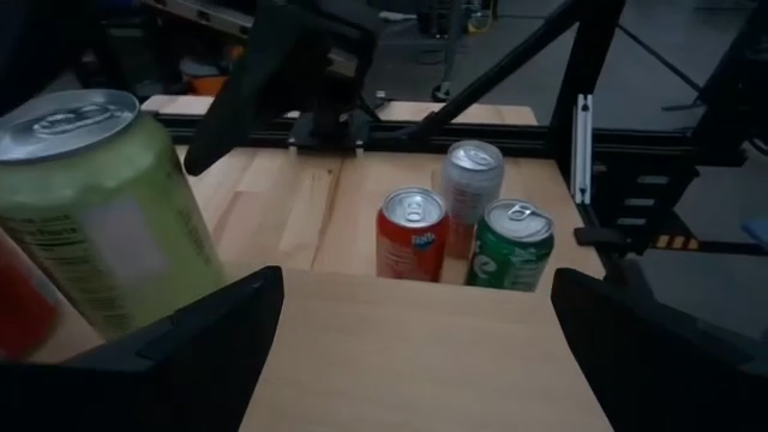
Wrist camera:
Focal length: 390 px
To get the red can at (28, 294) onto the green can at (516, 227), is the required image direction down or up? up
In this view, are the fingertips located to the right of the green can at (516, 227)? True or false? false
If the red can at (28, 294) were picked up and set down at the green can at (516, 227), which way would it have moved across the image: left or right? right
